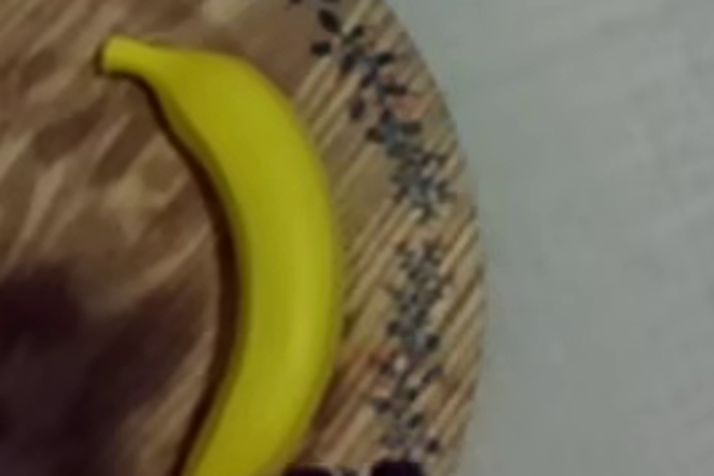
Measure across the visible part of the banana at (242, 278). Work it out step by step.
Physical span ≈ 14.0 cm
Opposite edges: (203, 52), (277, 473)
Span in pixels = √((277 - 203)² + (473 - 52)²) = 427 px
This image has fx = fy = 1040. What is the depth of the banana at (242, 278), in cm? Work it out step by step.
Depth = focal length × physical span / span in pixels = 1040 × 14.0 / 427 = 34.1 cm
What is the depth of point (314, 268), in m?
0.332
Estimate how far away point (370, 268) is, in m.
0.348
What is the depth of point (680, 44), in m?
0.393
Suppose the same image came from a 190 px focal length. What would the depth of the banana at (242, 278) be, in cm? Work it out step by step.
Depth = focal length × physical span / span in pixels = 190 × 14.0 / 427 = 6.2 cm
